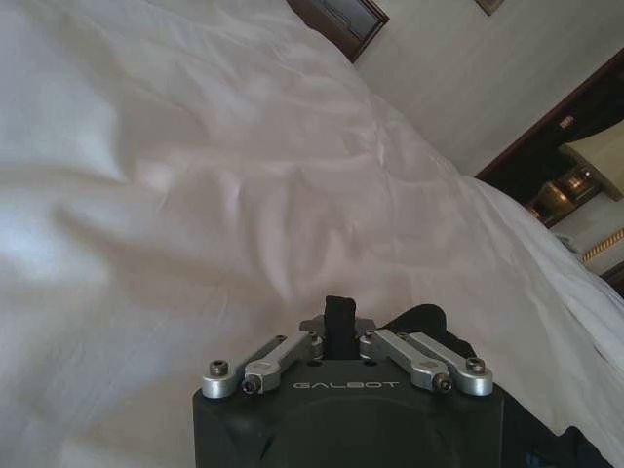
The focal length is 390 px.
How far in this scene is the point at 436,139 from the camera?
340.8cm

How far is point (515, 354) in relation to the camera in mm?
416

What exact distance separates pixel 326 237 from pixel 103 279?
0.168 metres

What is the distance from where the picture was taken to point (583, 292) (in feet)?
3.162

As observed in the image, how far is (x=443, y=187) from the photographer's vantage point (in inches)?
32.32

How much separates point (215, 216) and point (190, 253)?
3.4cm

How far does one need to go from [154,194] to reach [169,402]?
9.6 centimetres

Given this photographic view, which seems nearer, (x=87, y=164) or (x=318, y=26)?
(x=87, y=164)

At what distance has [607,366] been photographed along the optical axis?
0.806 m

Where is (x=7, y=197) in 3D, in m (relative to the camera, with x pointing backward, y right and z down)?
(-0.136, -0.109, -0.015)

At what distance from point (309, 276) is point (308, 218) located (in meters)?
0.055

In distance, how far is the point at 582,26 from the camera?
290.6cm

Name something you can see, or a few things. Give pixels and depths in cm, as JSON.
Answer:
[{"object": "white duvet", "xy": [195, 195], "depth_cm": 20.2}]

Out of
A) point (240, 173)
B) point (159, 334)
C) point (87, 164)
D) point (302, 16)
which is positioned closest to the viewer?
point (159, 334)

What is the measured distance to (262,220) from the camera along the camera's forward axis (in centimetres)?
23.5

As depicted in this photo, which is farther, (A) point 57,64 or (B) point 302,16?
(B) point 302,16

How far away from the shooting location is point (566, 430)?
0.358 metres

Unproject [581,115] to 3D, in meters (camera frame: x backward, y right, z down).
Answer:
(-3.066, 2.161, -0.998)
